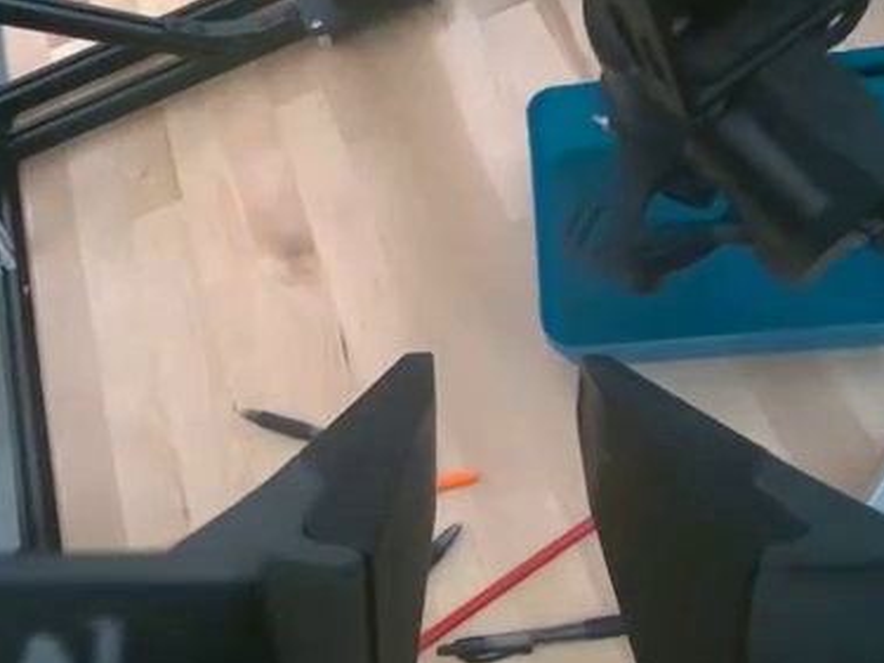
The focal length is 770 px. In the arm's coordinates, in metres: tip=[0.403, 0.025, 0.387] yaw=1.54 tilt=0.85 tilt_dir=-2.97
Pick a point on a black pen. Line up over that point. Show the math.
Black pen: pixel (489, 647)
Spot straight below the gripper: (620, 591)
Offset right in the image ≈ -0.079 m
Offset up in the image ≈ -0.030 m
Image right, in the arm's axes = (cos(yaw), sin(yaw)) = (cos(1.54), sin(1.54)) = (0.031, 1.000)
Image up, in the arm's axes = (-sin(yaw), cos(yaw)) = (-1.000, 0.031)
Move = offset right * image right + offset up * image up = -0.079 * (0.031, 1.000) + (-0.030) * (-1.000, 0.031) = (0.028, -0.080) m
New position = tip + move = (0.403, 0.025) + (0.028, -0.080) = (0.431, -0.055) m
Distance to move = sqrt(0.028^2 + (-0.080)^2) = 0.085 m
Lined up before moving (within 0.02 m)? 0.085 >= 0.02, so no
